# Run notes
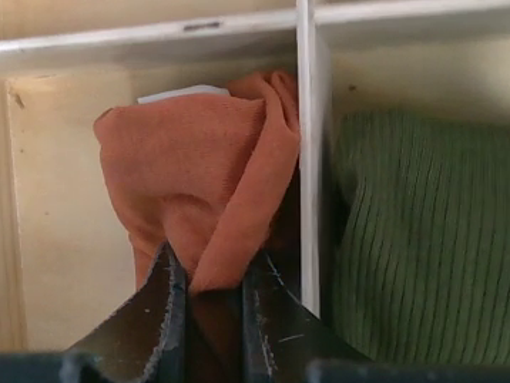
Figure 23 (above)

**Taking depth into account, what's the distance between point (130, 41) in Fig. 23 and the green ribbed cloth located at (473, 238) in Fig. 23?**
9 centimetres.

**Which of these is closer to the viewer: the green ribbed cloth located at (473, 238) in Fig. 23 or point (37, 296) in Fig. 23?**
The green ribbed cloth located at (473, 238) in Fig. 23.

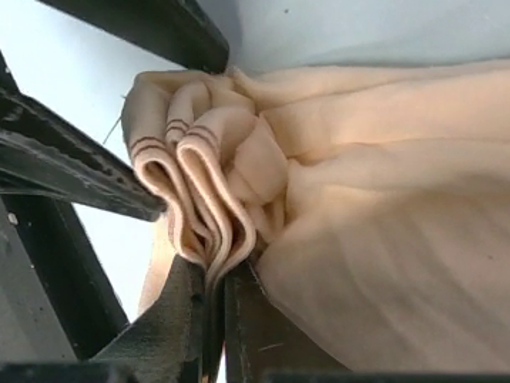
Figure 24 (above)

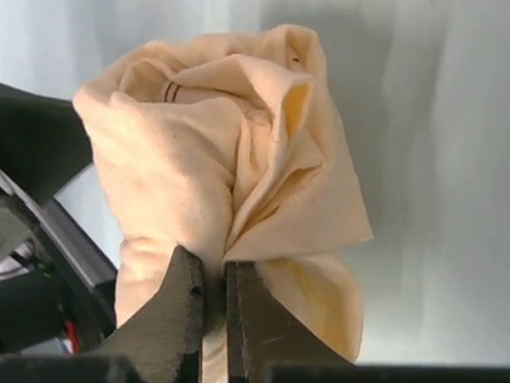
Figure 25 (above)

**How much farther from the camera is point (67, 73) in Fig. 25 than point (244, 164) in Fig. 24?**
23 centimetres.

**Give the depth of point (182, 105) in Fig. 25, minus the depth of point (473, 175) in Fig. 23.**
2 centimetres.

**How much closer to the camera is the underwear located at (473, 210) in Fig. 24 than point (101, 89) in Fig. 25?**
3 centimetres.

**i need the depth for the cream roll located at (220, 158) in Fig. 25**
13 centimetres.

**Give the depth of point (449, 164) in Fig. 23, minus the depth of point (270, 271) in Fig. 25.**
-2 centimetres.

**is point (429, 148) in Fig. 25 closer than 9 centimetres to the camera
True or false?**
False.

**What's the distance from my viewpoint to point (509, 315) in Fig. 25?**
13 centimetres.

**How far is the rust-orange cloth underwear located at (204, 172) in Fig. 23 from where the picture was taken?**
12 centimetres.

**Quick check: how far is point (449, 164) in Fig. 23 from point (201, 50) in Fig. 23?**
7 centimetres.

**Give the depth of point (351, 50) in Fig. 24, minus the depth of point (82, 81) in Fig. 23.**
-5 centimetres.

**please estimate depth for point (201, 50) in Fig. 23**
14 centimetres.

